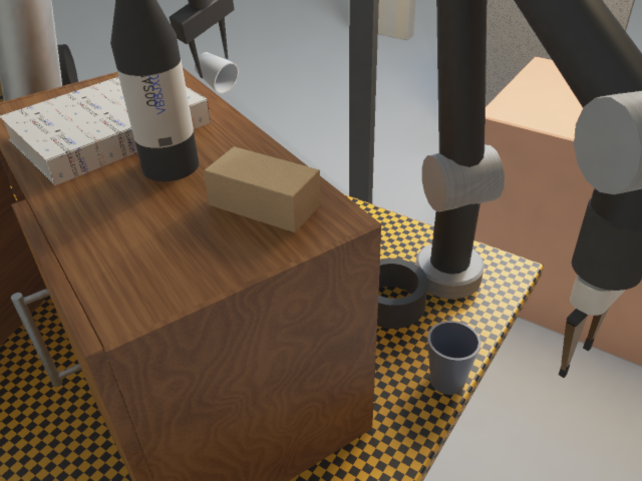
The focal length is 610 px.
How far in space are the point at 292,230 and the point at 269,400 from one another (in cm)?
17.4

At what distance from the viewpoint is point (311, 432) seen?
67.9 cm

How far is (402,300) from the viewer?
0.864 meters

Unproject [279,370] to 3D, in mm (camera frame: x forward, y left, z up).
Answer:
(584, 40, -124)

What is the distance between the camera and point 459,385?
0.782 m

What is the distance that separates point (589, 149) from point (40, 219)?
50.1 centimetres

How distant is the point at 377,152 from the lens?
268.5 centimetres

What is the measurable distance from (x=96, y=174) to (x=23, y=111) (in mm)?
138

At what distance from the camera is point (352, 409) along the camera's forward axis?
0.704 m

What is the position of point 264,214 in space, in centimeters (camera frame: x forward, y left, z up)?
(56.0, 5.2, 2.3)

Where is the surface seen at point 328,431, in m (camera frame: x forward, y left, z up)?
(0.699, -0.009, -0.219)

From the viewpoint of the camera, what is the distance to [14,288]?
0.882m

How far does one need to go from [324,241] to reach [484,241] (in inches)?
53.36

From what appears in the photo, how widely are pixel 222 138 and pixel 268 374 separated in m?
0.276

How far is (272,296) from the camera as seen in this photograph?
522 millimetres

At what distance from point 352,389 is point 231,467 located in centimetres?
15.4

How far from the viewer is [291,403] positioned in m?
0.625

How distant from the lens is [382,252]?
1021 millimetres
